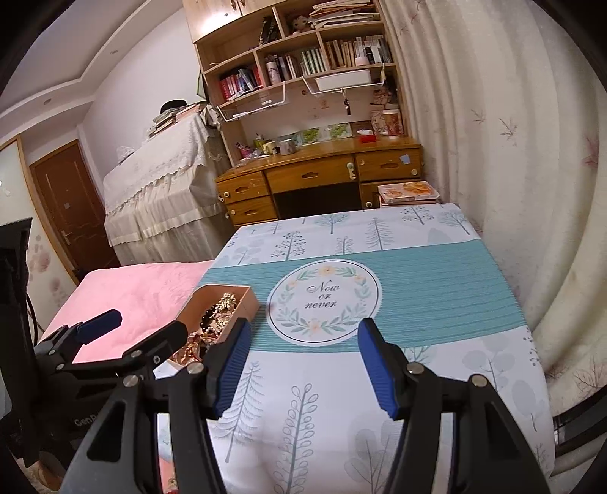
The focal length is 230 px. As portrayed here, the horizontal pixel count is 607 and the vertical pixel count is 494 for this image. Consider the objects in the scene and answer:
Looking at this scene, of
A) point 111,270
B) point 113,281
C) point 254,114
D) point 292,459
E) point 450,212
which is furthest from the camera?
point 254,114

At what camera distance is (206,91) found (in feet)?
3.722

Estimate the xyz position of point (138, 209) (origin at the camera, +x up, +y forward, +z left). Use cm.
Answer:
(41.7, 147.1, 132.7)

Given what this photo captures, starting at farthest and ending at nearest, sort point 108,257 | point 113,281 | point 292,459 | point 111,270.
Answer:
1. point 108,257
2. point 111,270
3. point 113,281
4. point 292,459

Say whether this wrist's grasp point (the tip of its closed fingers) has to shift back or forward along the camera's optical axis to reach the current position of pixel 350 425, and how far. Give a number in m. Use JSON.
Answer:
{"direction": "forward", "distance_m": 0.087}

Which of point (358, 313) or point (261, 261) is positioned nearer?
point (358, 313)

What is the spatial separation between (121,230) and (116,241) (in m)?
0.222

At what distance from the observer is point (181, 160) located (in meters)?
1.282

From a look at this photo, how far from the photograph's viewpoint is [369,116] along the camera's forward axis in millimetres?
1313

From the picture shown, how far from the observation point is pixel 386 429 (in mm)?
199

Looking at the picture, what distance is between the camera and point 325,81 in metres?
1.002

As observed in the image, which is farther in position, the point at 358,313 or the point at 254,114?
the point at 254,114

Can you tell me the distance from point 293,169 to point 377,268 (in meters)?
0.925

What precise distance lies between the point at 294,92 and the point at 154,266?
4.685 ft

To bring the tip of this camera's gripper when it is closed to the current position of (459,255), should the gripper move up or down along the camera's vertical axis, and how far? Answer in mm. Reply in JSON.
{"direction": "up", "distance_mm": 50}

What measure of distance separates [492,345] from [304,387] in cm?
26.9

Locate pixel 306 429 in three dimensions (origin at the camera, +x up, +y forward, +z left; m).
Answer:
(-0.199, 0.224, -0.002)

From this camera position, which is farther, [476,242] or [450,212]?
[450,212]

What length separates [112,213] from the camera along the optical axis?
165.9 cm

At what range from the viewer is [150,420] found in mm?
57

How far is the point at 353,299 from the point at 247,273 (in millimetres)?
256

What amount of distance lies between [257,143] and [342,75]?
0.811 meters

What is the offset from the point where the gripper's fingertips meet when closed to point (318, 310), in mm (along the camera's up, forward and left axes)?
(-43, 249, -22)

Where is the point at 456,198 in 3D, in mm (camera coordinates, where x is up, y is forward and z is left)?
(235, 712, -568)

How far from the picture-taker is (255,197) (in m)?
1.319

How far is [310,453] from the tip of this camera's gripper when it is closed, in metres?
0.193

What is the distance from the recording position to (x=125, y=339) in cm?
61.6
